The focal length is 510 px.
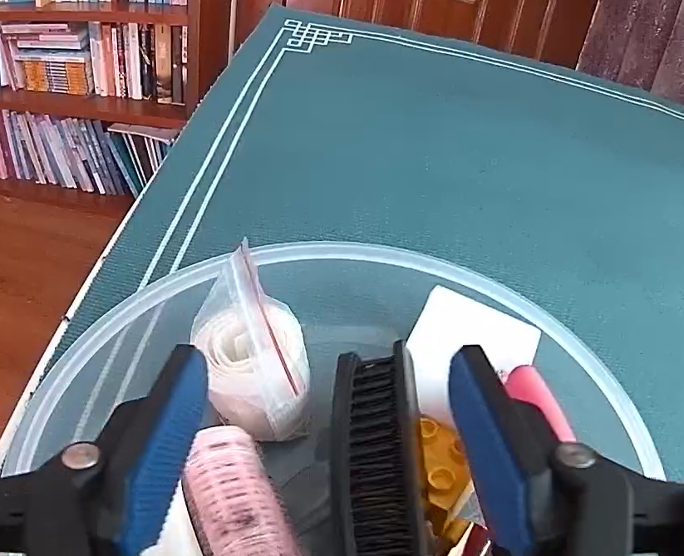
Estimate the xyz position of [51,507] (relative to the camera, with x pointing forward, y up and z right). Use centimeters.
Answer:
(6.4, -3.7, -4.4)

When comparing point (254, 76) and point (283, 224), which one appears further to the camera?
point (254, 76)

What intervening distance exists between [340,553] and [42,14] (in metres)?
1.275

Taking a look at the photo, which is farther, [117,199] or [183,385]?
[117,199]

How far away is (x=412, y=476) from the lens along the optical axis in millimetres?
144

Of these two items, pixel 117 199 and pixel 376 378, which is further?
pixel 117 199

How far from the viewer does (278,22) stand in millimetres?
486

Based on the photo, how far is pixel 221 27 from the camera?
3.450 feet

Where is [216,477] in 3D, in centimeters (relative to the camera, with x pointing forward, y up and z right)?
(14.7, -6.3, -3.8)

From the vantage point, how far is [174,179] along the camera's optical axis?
0.948ft

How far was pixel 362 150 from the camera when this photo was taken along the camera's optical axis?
334mm

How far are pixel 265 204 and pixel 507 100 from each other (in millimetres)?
271

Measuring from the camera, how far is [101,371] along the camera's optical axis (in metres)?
0.164

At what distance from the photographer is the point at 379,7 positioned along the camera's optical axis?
1.063 meters

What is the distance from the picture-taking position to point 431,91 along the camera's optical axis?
0.414 metres

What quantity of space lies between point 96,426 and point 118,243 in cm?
11.6

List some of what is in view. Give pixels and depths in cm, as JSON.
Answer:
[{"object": "black brush", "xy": [387, 488], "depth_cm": 14.2}]

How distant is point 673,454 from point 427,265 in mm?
155
